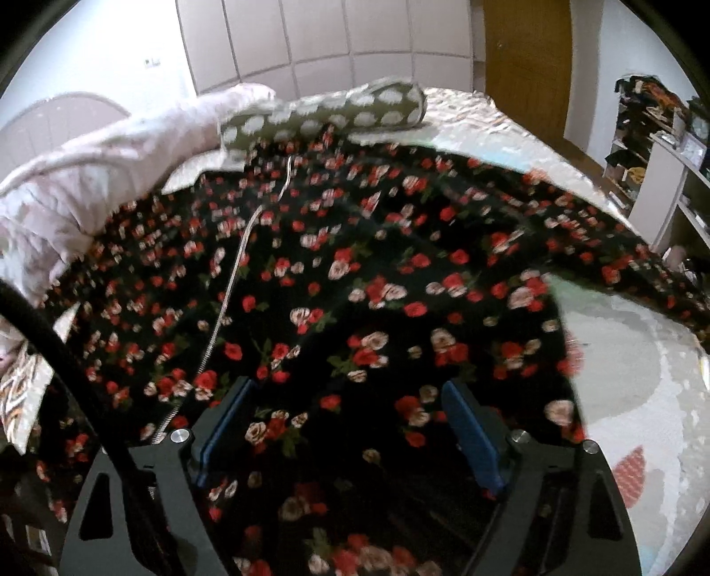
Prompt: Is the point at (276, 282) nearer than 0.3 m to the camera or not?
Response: yes

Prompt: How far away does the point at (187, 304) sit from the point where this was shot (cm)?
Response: 20.8 cm.

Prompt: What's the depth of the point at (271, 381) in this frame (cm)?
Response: The point at (271, 381) sits about 15.1 cm away.

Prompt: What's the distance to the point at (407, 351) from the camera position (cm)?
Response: About 15.6 cm.

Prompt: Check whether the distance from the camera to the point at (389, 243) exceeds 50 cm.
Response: no

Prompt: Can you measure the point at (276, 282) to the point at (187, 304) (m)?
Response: Roughly 0.087 m.

